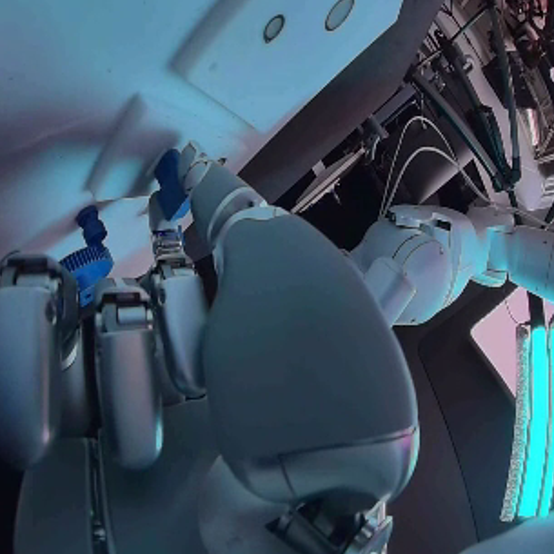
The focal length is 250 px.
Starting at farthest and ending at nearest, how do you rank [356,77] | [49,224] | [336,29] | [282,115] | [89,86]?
[356,77] → [282,115] → [336,29] → [49,224] → [89,86]

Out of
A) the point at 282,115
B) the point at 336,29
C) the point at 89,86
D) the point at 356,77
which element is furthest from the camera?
the point at 356,77

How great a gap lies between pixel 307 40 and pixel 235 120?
0.062 m

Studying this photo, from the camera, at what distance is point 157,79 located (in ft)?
0.250

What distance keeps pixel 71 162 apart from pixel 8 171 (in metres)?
0.028

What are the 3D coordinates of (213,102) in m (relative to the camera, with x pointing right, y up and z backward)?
(-0.032, 0.076, -0.115)

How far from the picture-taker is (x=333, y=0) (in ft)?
0.305

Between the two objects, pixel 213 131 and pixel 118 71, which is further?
pixel 213 131

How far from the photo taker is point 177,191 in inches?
4.26

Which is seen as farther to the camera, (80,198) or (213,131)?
(213,131)

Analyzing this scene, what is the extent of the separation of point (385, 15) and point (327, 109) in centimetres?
13.4

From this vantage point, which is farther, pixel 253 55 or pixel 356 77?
pixel 356 77

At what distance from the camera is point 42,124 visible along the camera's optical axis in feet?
0.161

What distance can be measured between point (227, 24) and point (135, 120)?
0.049m

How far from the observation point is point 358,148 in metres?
1.375

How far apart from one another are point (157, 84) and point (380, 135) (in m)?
1.347

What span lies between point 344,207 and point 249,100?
255.1 centimetres

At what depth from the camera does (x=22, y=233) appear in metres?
0.073

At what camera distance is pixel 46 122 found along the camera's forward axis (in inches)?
1.96

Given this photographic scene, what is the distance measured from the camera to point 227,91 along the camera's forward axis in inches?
4.15

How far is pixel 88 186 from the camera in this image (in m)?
0.092

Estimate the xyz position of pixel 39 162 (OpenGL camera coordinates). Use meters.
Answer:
(-0.088, 0.034, -0.058)

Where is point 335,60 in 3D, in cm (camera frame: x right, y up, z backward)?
(5.2, 13.3, -16.2)
